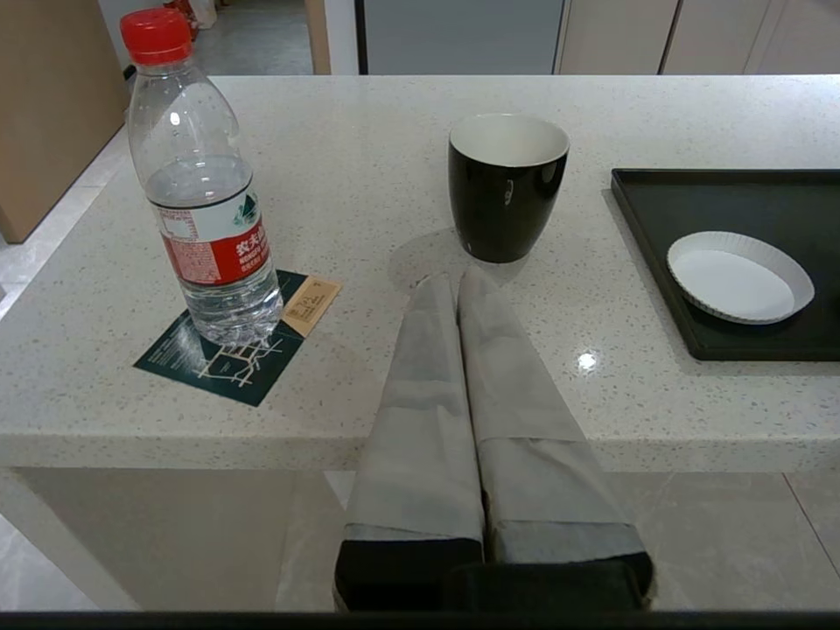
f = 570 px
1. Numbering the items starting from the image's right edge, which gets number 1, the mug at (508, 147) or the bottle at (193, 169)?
The mug.
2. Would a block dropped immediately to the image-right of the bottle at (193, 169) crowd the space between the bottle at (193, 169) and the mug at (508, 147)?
Yes.
